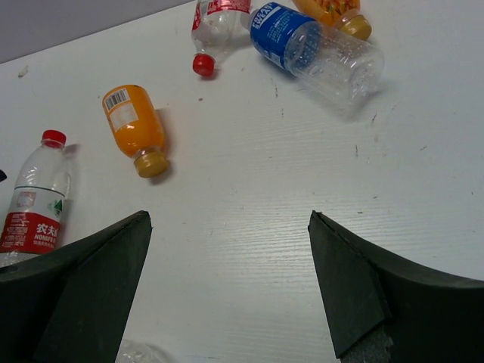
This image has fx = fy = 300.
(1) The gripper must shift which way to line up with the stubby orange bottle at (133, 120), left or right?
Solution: left
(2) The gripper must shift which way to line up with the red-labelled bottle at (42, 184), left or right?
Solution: left
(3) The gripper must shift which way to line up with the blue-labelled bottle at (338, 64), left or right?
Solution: right
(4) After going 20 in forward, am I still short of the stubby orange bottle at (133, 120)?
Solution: no
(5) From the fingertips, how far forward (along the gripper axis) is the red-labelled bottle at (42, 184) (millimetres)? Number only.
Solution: 177
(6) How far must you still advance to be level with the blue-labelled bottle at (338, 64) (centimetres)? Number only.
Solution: 21.8
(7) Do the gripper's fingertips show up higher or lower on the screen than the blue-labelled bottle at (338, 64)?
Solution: lower
